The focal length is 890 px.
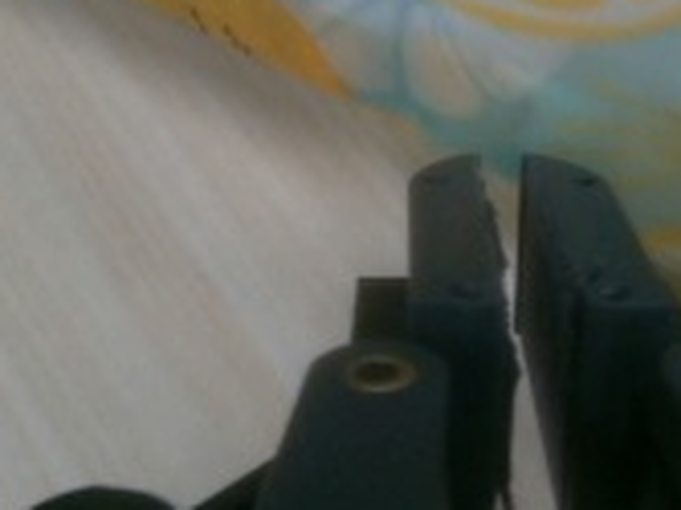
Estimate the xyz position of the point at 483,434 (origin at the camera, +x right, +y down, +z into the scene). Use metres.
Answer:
(0.012, 0.015, 0.077)

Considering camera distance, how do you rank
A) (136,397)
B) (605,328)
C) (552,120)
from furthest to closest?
(136,397), (552,120), (605,328)

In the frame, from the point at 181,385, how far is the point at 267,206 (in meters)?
0.031

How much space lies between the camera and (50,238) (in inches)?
5.96

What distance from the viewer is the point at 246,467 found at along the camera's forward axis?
0.135 m

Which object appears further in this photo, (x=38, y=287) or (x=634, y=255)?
(x=38, y=287)

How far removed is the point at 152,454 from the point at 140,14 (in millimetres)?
76

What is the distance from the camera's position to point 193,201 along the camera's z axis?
14.8cm

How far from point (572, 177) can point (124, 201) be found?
8.4cm

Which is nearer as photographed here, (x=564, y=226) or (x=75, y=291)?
(x=564, y=226)

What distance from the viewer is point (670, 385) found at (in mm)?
65

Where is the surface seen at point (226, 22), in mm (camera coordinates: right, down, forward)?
(-19, -40, 151)

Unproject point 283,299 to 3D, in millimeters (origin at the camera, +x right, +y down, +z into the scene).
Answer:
(-8, 7, 141)

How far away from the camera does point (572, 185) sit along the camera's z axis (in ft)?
0.299

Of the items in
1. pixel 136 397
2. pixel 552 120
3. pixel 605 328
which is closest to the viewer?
pixel 605 328

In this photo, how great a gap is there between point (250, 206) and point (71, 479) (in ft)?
0.159

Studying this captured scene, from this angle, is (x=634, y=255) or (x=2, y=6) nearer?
(x=634, y=255)

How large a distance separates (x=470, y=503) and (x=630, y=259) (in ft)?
0.084

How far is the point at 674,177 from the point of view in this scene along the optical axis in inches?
4.10

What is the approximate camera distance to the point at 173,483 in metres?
0.136

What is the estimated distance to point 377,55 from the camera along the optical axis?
138mm

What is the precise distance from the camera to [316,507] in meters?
0.056
